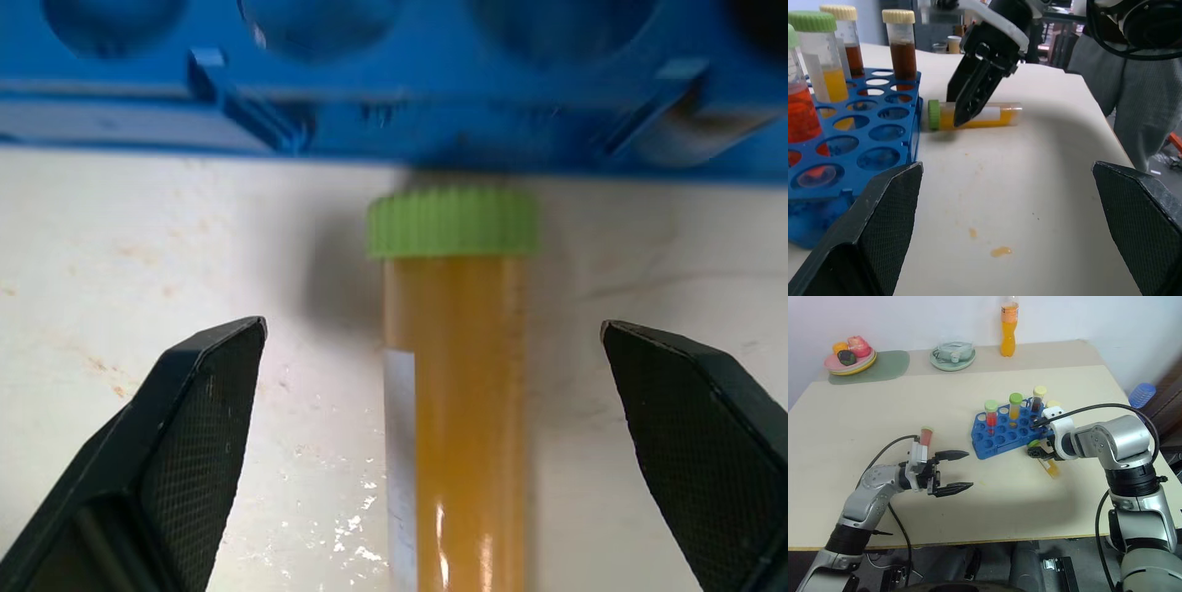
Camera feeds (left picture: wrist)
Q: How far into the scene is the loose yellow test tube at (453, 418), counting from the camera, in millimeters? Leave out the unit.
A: 100
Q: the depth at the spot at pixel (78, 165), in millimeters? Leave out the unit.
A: 134
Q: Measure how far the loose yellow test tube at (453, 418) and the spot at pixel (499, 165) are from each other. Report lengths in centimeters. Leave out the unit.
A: 5.9
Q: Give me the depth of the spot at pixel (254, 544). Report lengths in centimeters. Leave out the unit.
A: 13.7
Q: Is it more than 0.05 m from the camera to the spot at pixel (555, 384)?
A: yes
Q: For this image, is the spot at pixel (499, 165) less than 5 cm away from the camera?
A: no
